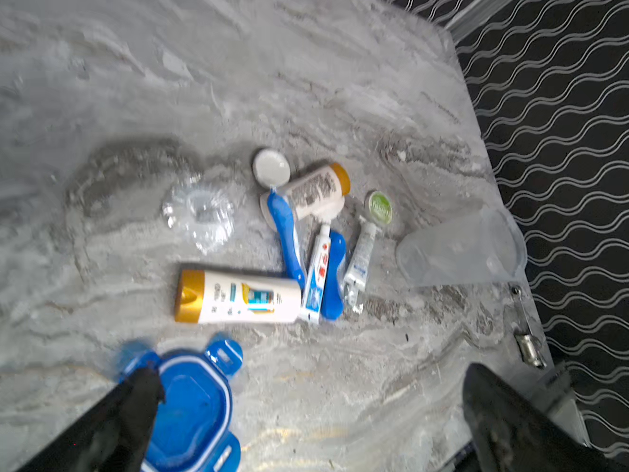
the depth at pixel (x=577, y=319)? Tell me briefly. In this image, the depth of pixel (x=577, y=319) is roughly 62.6cm.
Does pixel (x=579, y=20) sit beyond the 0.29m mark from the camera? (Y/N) Y
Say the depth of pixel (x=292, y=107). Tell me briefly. From the lens, pixel (x=292, y=107) is about 41.2cm away.
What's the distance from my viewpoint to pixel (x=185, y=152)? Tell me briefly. The camera sees pixel (x=185, y=152) at a depth of 32.1cm.
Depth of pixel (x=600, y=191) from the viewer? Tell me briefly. Measured from the camera, pixel (x=600, y=191) is 57.4cm away.
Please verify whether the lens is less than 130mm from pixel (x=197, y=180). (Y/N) N
